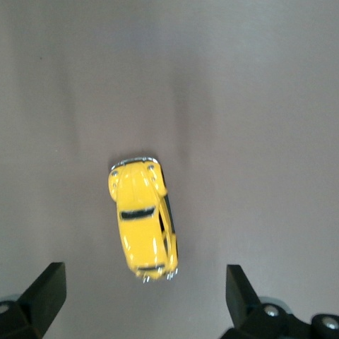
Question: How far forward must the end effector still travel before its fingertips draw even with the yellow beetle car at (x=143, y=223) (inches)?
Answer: Approximately 1.9 inches

